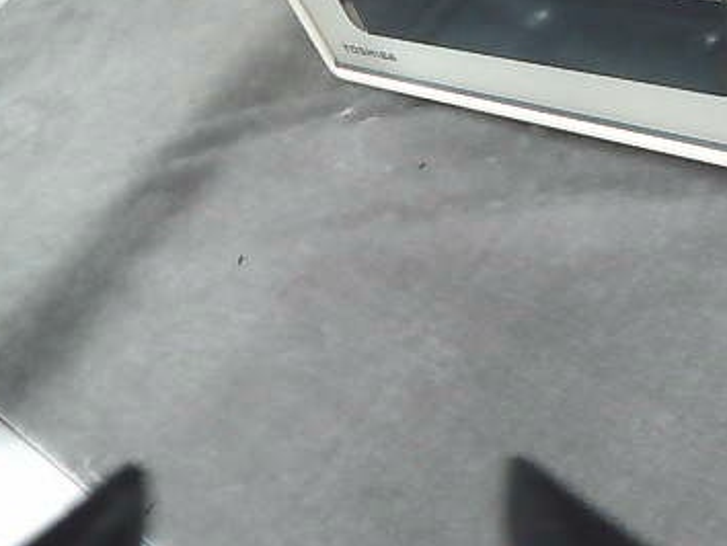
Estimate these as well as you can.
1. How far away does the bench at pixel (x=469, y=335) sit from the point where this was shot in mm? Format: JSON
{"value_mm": 463}
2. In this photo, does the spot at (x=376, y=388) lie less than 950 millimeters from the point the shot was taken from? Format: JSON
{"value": true}
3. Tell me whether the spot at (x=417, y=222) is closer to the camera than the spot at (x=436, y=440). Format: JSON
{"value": false}
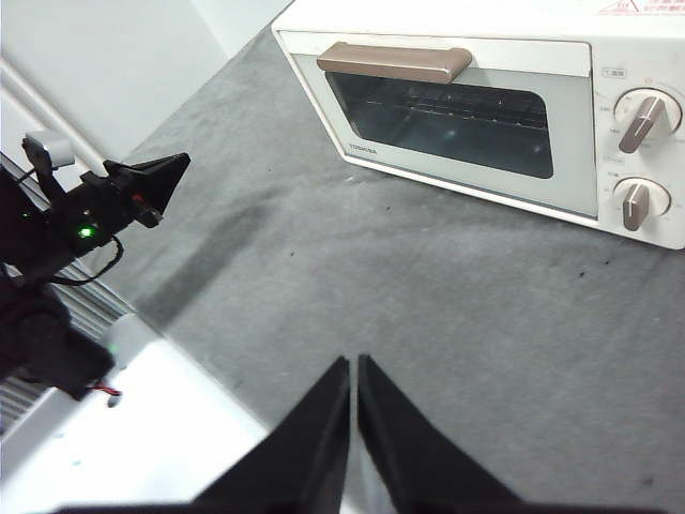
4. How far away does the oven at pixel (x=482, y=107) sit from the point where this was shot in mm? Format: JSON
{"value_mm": 383}
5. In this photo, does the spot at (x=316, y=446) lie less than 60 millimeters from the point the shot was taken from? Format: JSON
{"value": false}
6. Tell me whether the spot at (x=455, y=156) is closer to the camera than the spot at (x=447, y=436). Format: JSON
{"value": false}
